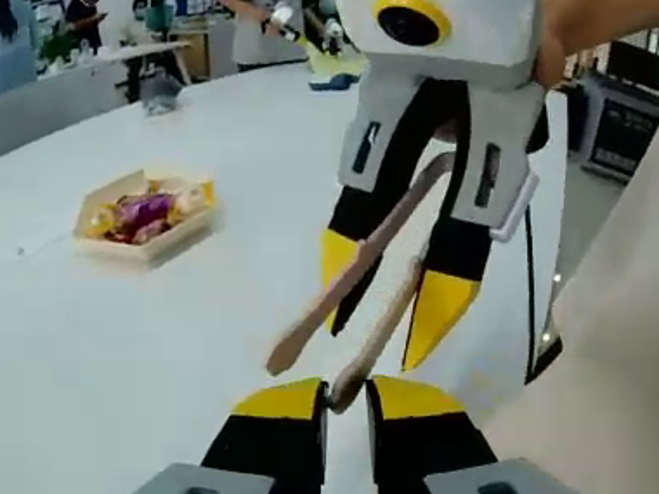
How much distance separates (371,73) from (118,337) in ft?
1.04

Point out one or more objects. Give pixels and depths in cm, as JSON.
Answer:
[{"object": "food", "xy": [139, 208], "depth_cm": 42.5}]

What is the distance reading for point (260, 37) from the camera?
1.36 metres

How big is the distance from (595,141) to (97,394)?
3.15 m

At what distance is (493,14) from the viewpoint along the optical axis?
0.307 feet

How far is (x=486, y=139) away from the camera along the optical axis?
134 mm

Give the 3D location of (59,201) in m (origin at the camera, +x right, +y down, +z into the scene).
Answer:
(-0.461, -0.062, 0.502)

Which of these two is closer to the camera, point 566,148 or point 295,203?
point 295,203

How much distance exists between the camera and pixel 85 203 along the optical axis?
441 millimetres

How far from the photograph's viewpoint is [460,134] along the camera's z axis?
14.5 centimetres

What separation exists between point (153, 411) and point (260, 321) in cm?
13.3

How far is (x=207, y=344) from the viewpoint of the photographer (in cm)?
31.3

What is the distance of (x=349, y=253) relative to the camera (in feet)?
0.54

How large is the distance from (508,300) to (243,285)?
0.923ft

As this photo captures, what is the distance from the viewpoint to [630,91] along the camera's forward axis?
2.03 m

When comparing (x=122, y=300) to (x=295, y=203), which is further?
(x=295, y=203)

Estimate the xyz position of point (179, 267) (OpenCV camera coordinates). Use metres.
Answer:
(-0.170, 0.026, 0.394)

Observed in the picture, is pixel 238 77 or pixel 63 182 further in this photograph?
pixel 238 77
